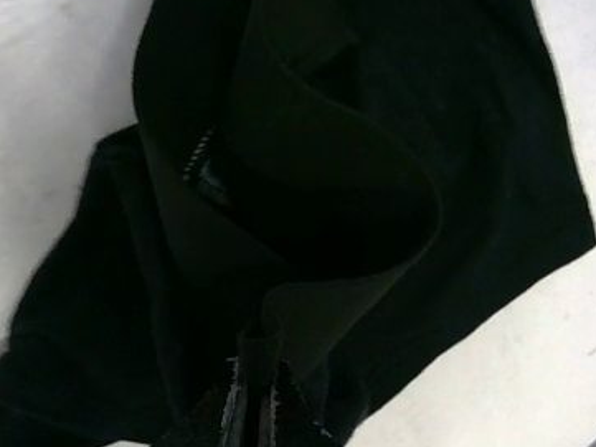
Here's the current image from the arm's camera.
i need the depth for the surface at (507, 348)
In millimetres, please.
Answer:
312 millimetres
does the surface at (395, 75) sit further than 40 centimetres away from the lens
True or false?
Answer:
false
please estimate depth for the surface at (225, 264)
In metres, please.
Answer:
0.173 metres
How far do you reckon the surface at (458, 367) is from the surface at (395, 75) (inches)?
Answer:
5.4 inches
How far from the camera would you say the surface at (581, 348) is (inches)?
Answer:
13.2 inches
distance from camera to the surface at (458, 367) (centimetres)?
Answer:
30.0 centimetres
